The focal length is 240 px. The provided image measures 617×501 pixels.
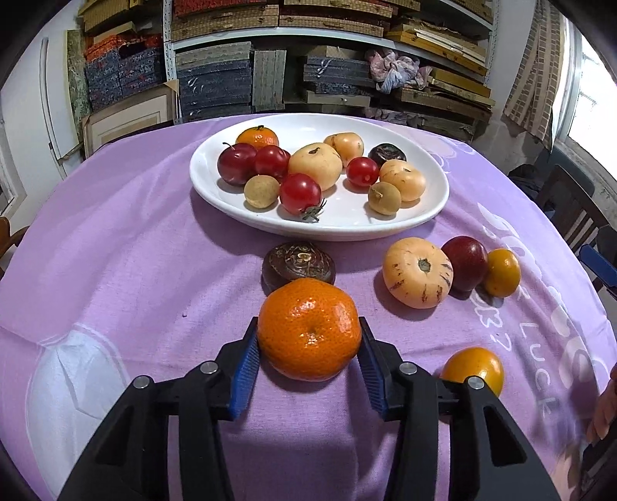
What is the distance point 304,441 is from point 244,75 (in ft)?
4.443

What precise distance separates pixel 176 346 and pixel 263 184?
0.128 m

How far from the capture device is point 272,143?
21.8 centimetres

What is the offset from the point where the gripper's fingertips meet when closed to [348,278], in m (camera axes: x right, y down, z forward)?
(0.026, -0.025, 0.027)

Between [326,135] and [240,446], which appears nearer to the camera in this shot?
[240,446]

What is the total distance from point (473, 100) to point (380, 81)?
62.5cm

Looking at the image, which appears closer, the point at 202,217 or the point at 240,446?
the point at 240,446

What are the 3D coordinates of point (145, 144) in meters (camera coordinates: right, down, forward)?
(-0.312, -0.226, 0.331)

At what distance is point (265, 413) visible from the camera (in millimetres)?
100

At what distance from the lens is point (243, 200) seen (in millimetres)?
191

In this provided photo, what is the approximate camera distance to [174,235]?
0.558ft

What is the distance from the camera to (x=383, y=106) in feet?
3.590

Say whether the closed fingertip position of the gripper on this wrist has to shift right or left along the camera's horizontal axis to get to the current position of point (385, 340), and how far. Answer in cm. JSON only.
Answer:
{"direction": "right", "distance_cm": 4.4}

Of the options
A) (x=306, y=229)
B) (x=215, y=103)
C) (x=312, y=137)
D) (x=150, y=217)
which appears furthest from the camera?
(x=215, y=103)

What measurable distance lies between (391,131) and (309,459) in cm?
34.5

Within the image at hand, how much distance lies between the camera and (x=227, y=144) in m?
0.236

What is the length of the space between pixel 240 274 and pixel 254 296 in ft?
0.066

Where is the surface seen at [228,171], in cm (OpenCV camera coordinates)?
(-6.9, -7.8, 18.3)

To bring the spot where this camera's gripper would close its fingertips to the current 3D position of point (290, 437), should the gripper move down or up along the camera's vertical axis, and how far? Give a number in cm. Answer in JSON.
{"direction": "down", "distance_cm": 5.0}

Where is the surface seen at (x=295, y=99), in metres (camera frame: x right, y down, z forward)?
(-0.075, -0.905, 1.082)

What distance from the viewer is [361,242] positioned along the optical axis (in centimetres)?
17.8

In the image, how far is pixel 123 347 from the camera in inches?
4.30

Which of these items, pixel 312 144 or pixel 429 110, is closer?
pixel 312 144

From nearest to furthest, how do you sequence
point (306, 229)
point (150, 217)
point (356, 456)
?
point (356, 456), point (306, 229), point (150, 217)

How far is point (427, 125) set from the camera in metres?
1.095

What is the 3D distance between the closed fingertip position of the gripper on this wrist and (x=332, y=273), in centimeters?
3.3
